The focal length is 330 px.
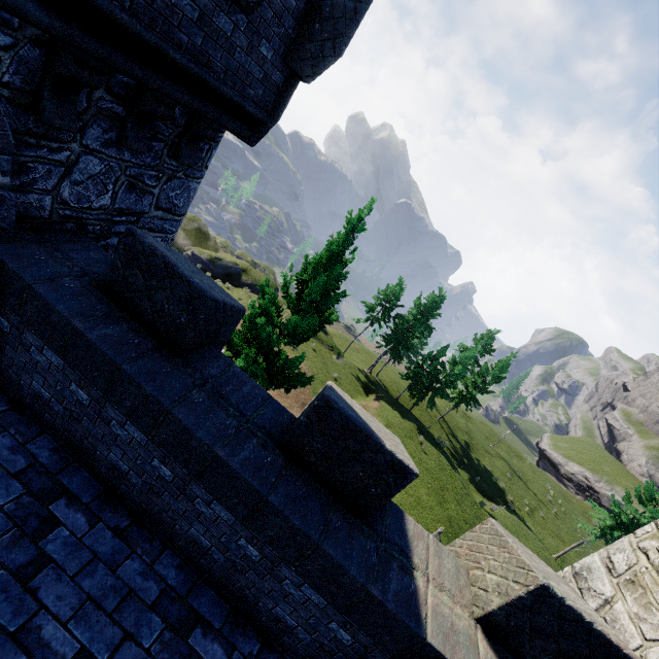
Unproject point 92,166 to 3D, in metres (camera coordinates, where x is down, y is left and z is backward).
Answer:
(-2.17, 3.16, -4.39)

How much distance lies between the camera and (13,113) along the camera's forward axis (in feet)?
11.0

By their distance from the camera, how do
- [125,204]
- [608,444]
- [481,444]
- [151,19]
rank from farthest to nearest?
1. [608,444]
2. [481,444]
3. [125,204]
4. [151,19]

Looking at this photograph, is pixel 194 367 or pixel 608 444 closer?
pixel 194 367

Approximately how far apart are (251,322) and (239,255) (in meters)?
62.5

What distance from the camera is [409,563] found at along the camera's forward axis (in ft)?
12.6

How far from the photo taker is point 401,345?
38656 millimetres

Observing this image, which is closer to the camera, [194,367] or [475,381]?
[194,367]

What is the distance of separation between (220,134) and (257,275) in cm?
3885

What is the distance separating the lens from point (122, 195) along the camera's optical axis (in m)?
5.07

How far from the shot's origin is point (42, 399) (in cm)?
408

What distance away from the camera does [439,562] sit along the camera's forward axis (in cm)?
412

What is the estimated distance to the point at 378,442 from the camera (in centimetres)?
357

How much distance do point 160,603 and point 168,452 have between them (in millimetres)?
1639

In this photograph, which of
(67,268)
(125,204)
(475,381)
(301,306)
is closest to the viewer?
(67,268)

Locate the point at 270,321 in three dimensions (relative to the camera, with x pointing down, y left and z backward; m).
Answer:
(-0.24, 1.82, -10.14)

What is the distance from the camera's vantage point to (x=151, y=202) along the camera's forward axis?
564cm

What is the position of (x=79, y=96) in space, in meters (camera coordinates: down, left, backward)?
(-2.64, 2.83, -3.73)

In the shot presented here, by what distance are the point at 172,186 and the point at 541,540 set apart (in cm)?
4563

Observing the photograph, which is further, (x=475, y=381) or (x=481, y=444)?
(x=481, y=444)

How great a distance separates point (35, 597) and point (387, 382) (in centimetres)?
4228

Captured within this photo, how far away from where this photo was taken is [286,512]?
3383 millimetres

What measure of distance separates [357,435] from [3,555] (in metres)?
3.64
